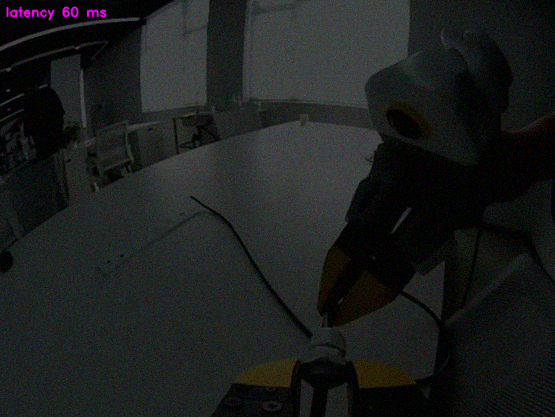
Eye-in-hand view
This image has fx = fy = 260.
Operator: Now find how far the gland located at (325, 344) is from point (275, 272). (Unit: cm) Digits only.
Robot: 32.1
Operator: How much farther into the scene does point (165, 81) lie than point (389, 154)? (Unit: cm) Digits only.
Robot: 363.4
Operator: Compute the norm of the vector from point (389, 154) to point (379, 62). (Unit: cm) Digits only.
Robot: 247.2
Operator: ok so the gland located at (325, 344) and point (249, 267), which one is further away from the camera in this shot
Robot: point (249, 267)
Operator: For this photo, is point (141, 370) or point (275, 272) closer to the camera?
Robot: point (141, 370)
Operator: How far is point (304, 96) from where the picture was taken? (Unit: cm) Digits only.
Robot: 264.0
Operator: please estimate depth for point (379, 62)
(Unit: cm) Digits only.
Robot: 206.7
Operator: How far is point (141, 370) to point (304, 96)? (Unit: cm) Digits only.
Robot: 279.9
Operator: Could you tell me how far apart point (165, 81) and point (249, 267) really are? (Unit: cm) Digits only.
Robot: 448.3
